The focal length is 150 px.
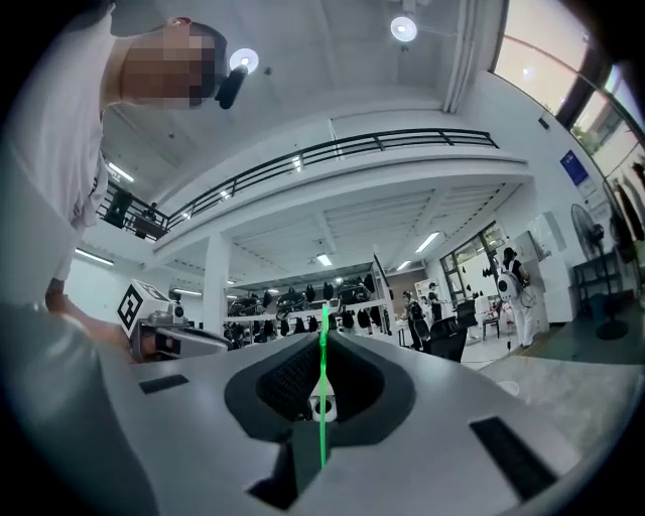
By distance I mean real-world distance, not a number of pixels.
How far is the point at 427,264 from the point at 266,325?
680.4cm

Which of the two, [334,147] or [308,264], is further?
[308,264]

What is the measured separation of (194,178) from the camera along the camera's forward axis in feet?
11.481

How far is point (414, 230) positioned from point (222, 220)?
3.844 m

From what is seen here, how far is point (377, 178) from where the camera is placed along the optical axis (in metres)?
1.661

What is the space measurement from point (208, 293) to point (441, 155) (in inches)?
143.23

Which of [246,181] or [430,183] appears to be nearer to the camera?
[430,183]

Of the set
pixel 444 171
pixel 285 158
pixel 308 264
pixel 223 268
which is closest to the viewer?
pixel 444 171

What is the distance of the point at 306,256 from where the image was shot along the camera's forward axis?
397.2 centimetres

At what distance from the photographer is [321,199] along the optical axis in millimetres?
1759

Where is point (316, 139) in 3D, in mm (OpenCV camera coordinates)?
(-154, -3219, 3607)

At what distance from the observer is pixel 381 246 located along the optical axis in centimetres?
404.3

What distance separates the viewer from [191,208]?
2838 millimetres

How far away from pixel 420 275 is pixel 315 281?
5.880 metres

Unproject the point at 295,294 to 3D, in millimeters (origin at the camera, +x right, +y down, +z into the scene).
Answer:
(-329, 468, 1837)

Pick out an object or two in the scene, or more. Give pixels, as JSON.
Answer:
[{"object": "star stick", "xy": [324, 403]}]

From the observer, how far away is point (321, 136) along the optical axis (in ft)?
11.574

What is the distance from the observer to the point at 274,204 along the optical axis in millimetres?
1882
